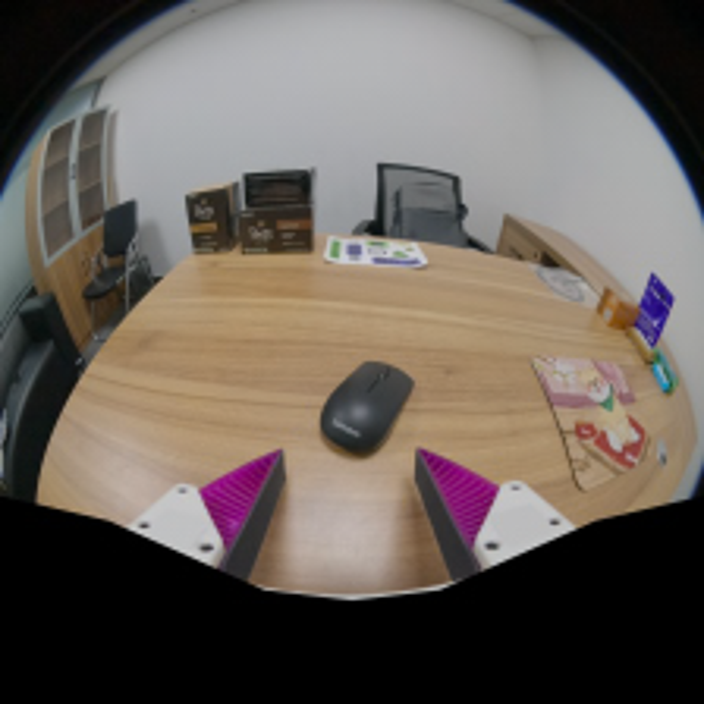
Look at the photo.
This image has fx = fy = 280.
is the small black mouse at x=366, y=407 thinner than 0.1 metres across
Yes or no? Yes.
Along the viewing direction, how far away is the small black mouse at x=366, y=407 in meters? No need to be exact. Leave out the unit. 0.23
